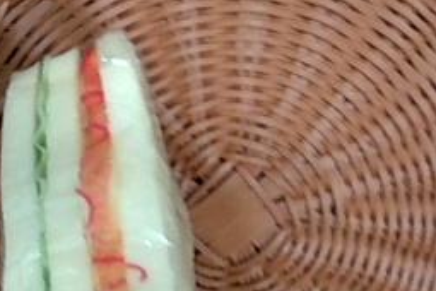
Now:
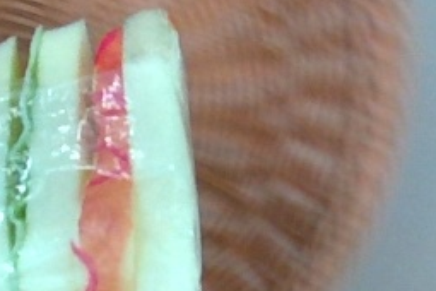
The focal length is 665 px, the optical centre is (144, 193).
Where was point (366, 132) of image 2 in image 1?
out of view
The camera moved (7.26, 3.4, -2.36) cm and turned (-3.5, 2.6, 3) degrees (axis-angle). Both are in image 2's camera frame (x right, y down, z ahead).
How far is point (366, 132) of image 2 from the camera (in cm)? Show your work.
In image 1: out of view, so can't triangulate
Depth ≈ 24.9 cm
